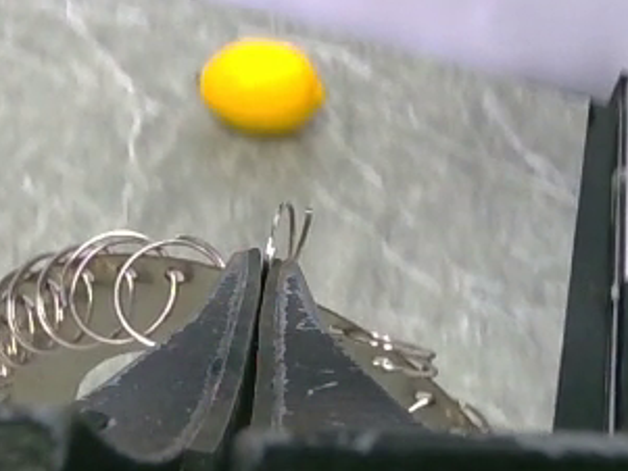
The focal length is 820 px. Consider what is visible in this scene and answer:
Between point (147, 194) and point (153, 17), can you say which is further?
point (153, 17)

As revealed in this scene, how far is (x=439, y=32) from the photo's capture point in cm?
75.7

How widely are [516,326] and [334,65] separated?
29.8 cm

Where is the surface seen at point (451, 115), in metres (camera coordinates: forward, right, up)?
(0.656, 0.111, 0.097)

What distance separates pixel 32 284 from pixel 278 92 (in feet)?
1.355

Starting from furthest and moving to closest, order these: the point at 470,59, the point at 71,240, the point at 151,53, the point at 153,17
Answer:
the point at 470,59 > the point at 153,17 > the point at 151,53 > the point at 71,240

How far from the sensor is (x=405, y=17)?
29.84 inches

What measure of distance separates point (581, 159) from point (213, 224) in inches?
11.61

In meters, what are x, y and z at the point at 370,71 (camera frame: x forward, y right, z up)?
(0.691, 0.048, 0.140)

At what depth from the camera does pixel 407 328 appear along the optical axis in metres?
0.485

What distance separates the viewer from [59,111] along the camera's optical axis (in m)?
0.599

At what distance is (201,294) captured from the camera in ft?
0.528

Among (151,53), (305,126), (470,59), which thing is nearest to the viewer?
(305,126)

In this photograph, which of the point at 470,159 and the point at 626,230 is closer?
the point at 626,230

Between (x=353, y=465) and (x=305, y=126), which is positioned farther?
(x=305, y=126)

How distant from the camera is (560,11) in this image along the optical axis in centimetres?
71.3

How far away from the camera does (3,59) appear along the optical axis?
2.103ft

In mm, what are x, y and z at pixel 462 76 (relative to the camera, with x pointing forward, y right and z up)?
(706, 129, 139)

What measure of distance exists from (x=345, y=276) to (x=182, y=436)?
43.8cm

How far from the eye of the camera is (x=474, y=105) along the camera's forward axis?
26.40 inches

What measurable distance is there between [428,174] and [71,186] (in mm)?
251

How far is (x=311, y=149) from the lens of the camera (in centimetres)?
60.1

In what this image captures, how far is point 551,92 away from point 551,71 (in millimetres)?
59
